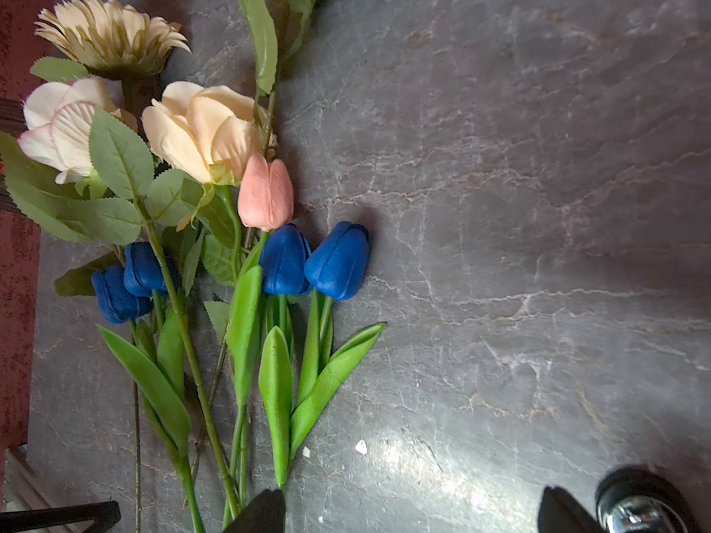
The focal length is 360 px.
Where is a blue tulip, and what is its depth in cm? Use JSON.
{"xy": [337, 264], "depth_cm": 20.3}
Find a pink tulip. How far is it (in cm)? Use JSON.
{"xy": [263, 202], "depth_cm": 22.6}
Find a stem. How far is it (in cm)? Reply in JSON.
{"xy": [150, 227], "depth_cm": 27.7}
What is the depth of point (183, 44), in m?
0.299
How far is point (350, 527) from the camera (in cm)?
23.8
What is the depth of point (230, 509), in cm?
27.7
